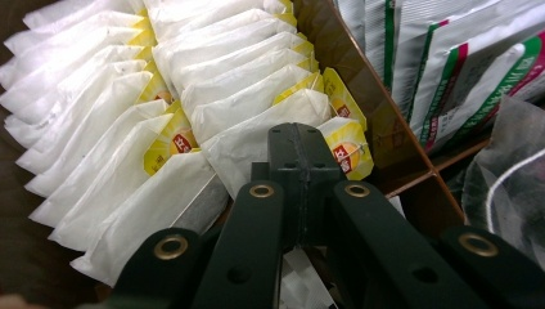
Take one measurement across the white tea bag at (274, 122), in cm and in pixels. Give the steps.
True size ≈ 5.1 cm
Opposite edges: (217, 171), (312, 91)
Size in pixels = sqrt((312 - 217)^2 + (171 - 91)^2) = 124 px
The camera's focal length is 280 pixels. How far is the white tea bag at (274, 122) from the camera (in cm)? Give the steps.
Distance from the camera = focal length * true size / size in pixels = 280 * 5.1 / 124 = 11.5 cm
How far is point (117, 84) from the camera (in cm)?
10.6
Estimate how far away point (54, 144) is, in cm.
9.7
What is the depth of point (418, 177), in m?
0.089
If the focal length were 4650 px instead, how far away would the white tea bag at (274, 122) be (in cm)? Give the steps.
Distance from the camera = focal length * true size / size in pixels = 4650 * 5.1 / 124 = 191.2 cm
